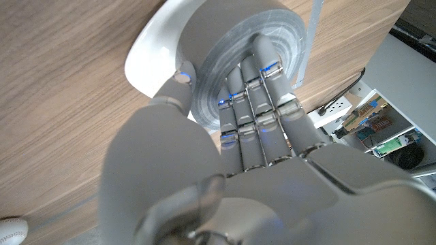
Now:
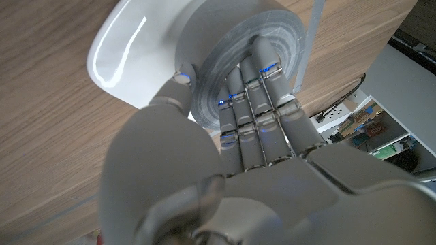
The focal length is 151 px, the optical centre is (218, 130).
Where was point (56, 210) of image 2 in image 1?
[81, 197]
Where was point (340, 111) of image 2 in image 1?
[342, 104]
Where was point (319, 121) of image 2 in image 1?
[320, 114]
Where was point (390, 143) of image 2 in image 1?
[395, 136]
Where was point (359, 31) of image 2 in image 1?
[356, 29]
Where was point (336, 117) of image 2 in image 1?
[337, 110]
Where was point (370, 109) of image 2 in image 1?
[374, 103]
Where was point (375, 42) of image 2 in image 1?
[373, 38]
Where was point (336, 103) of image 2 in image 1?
[338, 96]
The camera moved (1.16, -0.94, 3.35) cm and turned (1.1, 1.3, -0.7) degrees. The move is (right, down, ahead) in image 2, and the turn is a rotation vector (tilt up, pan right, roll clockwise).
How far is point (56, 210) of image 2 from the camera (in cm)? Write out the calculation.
Match in image 1: (81, 197)
Lens distortion: small, but non-square pixels can throw off triangulation
Depth by eye ~ 40.1 cm
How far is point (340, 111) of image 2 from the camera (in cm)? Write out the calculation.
Match in image 1: (342, 104)
Lens distortion: small
With the camera's turn undone = (342, 104) rotated by (-1.1, -1.3, 0.7) degrees = (336, 109)
Disparity in x = 336 - 340 = -4 px, too small to triangulate
Depth by eye ~ 50.5 cm
